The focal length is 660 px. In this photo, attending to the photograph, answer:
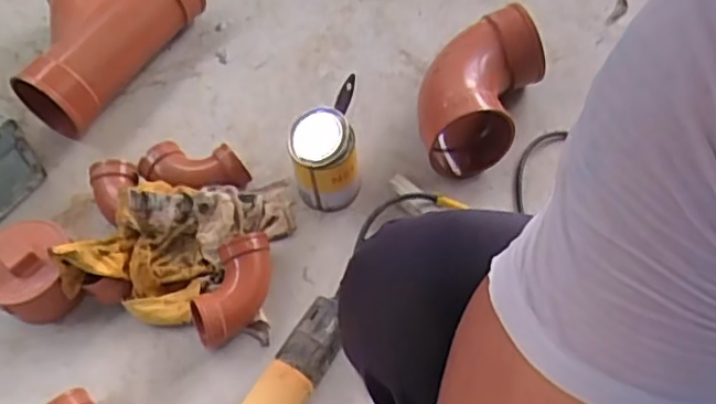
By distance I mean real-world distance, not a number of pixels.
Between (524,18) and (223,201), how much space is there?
449mm

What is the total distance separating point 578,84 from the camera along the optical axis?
90.4 cm

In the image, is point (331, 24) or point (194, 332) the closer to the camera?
point (194, 332)

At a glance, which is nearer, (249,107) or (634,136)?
(634,136)

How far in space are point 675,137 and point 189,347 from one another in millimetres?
674

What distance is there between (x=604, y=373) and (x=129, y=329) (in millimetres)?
678

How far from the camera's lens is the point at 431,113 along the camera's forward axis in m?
0.80

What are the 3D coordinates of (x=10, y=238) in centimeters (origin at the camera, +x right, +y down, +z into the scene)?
(-40.4, 4.3, 77.4)

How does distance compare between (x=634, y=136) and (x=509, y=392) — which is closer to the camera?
(x=634, y=136)

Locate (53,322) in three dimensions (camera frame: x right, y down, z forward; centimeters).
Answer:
(-37.2, 14.8, 81.2)

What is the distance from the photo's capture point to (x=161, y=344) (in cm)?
79.0

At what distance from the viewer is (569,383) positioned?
242 mm

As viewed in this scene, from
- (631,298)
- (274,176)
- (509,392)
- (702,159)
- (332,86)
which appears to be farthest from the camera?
(332,86)

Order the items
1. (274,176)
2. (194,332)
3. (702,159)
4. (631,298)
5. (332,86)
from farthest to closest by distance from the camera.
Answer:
(332,86), (274,176), (194,332), (631,298), (702,159)

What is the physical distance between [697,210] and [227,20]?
2.994 ft

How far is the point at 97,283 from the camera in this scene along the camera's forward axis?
2.589ft

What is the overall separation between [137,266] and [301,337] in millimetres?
230

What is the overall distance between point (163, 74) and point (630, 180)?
0.89m

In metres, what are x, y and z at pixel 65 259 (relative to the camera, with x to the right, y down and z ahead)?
(-0.337, 0.067, 0.765)

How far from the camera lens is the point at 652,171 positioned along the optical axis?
21.1 centimetres

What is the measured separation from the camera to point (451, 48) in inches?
33.41

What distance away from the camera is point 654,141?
21.1 centimetres

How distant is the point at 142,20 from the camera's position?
95.4cm
